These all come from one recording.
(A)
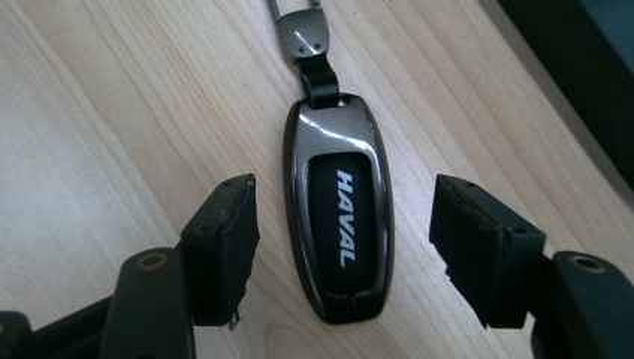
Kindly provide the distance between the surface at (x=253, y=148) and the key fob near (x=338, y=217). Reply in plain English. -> distance from the surface at (x=253, y=148) to the key fob near (x=338, y=217) is roughly 0.05 m
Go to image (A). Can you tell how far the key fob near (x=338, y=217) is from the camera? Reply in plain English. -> The key fob near (x=338, y=217) has a depth from the camera of 0.12 m.
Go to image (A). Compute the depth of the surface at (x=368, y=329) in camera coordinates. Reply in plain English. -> The range from the camera to the surface at (x=368, y=329) is 0.14 m.
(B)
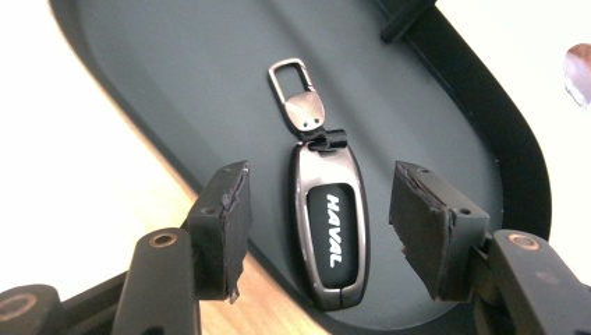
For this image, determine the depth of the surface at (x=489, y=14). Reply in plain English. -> In camera coordinates, the surface at (x=489, y=14) has a depth of 0.20 m.
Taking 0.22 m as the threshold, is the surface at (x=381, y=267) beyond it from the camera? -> No
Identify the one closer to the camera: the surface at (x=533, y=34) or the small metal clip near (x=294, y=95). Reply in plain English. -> The surface at (x=533, y=34) and the small metal clip near (x=294, y=95) differ in depth, and the closer of them is the small metal clip near (x=294, y=95).
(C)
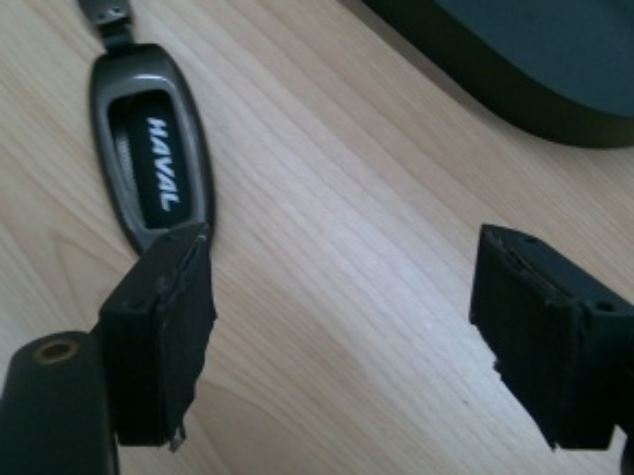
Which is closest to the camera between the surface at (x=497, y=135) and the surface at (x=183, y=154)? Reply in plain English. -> Between the surface at (x=497, y=135) and the surface at (x=183, y=154), the one that comes first in depth is the surface at (x=183, y=154).
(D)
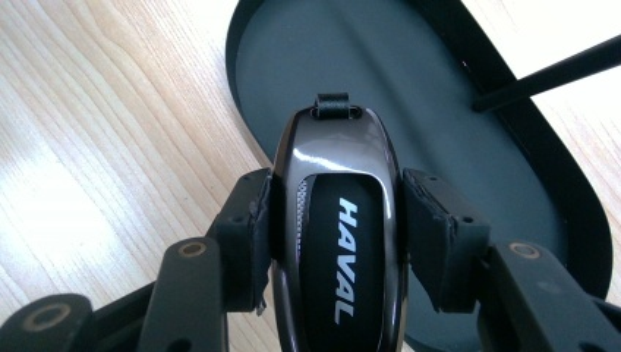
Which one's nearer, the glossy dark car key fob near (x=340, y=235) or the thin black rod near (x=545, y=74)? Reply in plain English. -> Measured from the camera, the closer of the glossy dark car key fob near (x=340, y=235) and the thin black rod near (x=545, y=74) is the glossy dark car key fob.
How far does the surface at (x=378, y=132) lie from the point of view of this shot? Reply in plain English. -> The picture puts the surface at (x=378, y=132) at a depth of 0.09 m.
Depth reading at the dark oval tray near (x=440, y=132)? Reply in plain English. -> In this image, the depth of the dark oval tray near (x=440, y=132) is roughly 0.22 m.
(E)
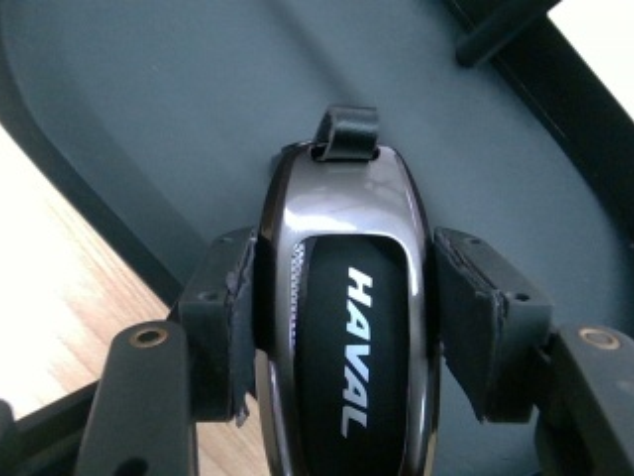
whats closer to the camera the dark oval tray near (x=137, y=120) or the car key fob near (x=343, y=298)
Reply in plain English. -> Of the dark oval tray near (x=137, y=120) and the car key fob near (x=343, y=298), the lower depth value goes to the car key fob.
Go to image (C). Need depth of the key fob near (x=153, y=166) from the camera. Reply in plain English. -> The key fob near (x=153, y=166) is at a depth of 0.17 m.
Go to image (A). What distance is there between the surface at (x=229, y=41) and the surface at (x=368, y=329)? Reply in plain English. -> The direct distance between the surface at (x=229, y=41) and the surface at (x=368, y=329) works out to 0.14 m.
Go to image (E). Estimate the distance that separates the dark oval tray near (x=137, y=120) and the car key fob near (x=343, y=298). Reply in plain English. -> The estimated distance from the car key fob near (x=343, y=298) to the dark oval tray near (x=137, y=120) is 0.12 m.
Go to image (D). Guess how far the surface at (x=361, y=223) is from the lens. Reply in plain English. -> Along the camera's viewing axis, the surface at (x=361, y=223) is 0.08 m out.
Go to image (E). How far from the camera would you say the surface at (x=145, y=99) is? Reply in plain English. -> From the lens, the surface at (x=145, y=99) is about 0.16 m away.
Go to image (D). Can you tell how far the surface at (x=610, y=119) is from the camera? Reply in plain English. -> Along the camera's viewing axis, the surface at (x=610, y=119) is 0.23 m out.
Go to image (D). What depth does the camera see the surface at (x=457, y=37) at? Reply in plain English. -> The scene depth at the surface at (x=457, y=37) is 0.22 m.
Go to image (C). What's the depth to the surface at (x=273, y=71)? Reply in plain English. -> The surface at (x=273, y=71) has a depth from the camera of 0.20 m.
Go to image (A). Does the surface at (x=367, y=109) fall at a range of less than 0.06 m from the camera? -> No
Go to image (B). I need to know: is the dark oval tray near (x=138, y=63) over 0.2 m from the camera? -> No
